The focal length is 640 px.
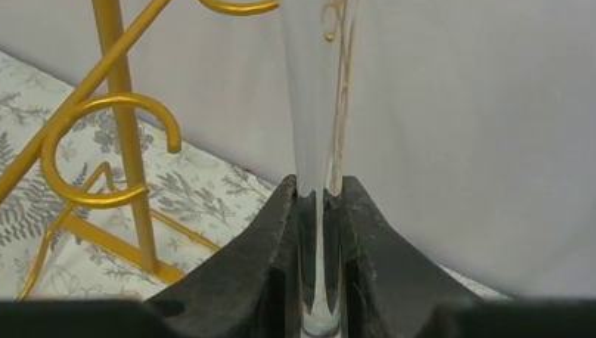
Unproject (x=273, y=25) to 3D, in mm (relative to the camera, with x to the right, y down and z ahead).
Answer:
(-15, -91, 402)

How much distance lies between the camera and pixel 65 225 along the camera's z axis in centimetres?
50.1

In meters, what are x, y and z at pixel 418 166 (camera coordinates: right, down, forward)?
(0.087, -0.003, 0.460)

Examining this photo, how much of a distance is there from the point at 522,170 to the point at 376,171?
113 mm

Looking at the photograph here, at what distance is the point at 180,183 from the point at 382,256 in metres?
0.456

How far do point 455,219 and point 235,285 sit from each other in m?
0.428

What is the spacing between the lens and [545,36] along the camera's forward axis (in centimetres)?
32.4

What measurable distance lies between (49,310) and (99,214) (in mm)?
498

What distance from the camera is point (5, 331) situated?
0.114 feet

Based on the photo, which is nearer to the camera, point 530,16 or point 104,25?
point 104,25

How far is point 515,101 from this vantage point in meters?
0.369

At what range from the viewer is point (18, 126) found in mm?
539

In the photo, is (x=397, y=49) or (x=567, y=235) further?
(x=567, y=235)

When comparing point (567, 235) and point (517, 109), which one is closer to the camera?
point (517, 109)

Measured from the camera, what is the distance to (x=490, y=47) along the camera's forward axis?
345mm

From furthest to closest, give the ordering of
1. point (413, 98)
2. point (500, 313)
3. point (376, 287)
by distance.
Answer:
point (413, 98)
point (376, 287)
point (500, 313)

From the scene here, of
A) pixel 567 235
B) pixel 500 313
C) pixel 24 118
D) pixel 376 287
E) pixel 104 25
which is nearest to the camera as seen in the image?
pixel 500 313

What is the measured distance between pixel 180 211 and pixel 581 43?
33.3cm

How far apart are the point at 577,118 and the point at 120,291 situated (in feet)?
1.116

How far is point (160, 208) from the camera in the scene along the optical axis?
0.524 metres

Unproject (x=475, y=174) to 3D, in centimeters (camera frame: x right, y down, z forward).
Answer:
(12.4, 0.4, 44.0)

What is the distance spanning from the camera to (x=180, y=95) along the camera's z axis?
51.6 centimetres

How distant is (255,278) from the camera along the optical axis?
87 millimetres
